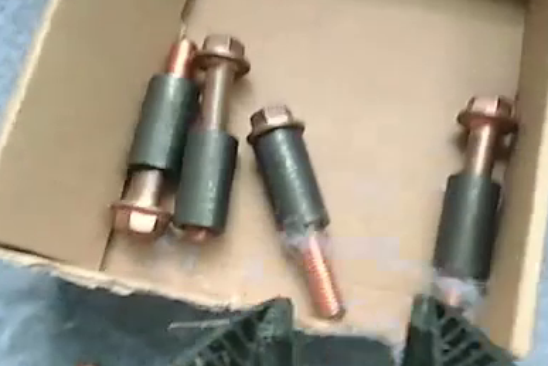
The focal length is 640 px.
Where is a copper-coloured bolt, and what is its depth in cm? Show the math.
Position in the image: (487, 119)
Edges: (487, 98), (487, 176)
Size in pixels = 176 - 98 = 78 px
Actual size ~ 2.6 cm
Depth = focal length * actual size / size in pixels = 640 * 2.6 / 78 = 21.3 cm
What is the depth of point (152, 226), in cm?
20.7
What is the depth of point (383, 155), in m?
0.227
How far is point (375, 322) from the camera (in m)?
0.210
